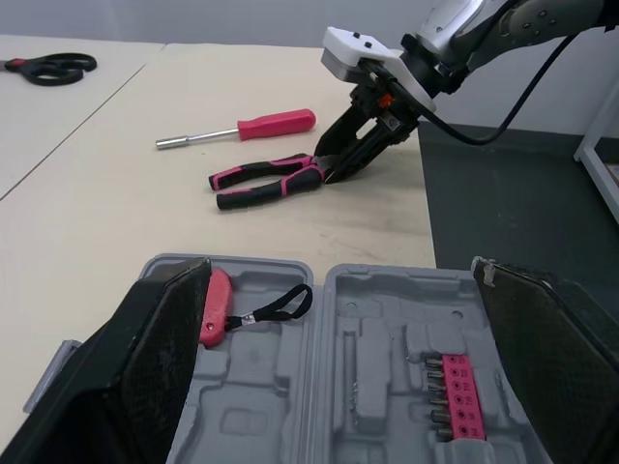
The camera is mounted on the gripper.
Q: distance from camera to the surface at (386, 346)? Tell me briefly.
A: Depth: 223 mm.
Q: please estimate depth for the surface at (578, 314)
Tell me briefly.
A: Roughly 66 mm.
Q: Camera-to-surface at (390, 357) range? Tell me briefly.
A: Around 220 mm.
Q: So is the surface at (101, 66) further from the camera than 400 mm, would you say?
A: Yes.
Q: Of the surface at (216, 353) and the surface at (109, 97), which one is farther from the camera? Tell me briefly.
A: I'd go with the surface at (109, 97).
Q: From where this photo was taken, how far away is the surface at (364, 346)? Tell me briefly.
A: It's about 223 mm away.
Q: Let me check the distance from the surface at (364, 346) to the surface at (390, 357). Tell me briefly.
A: My estimate is 16 mm.
